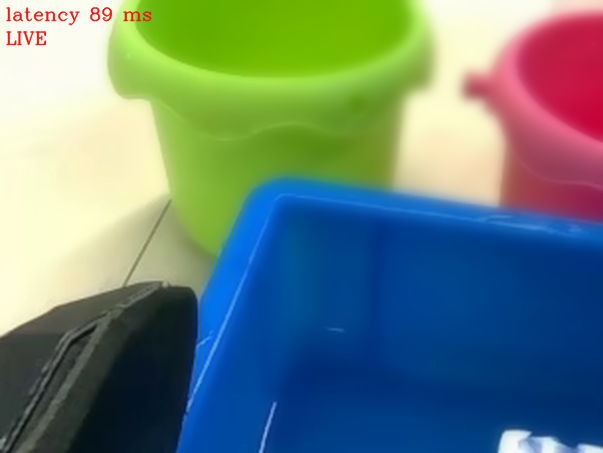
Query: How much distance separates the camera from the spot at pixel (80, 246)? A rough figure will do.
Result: The camera is 34 cm from the spot at pixel (80, 246).
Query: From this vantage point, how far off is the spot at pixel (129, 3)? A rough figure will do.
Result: Roughly 30 cm from the viewpoint.
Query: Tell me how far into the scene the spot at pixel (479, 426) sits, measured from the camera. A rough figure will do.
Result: It's roughly 24 cm from the lens.
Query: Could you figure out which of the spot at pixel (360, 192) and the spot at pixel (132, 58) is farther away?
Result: the spot at pixel (132, 58)
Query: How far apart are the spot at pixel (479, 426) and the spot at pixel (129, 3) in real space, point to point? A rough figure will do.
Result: I get 20 cm.
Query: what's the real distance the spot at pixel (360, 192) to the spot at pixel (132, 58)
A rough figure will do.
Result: Roughly 10 cm.
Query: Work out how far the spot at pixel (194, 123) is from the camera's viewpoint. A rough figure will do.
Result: Somewhere near 26 cm.
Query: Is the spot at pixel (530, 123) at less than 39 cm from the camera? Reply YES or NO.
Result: YES
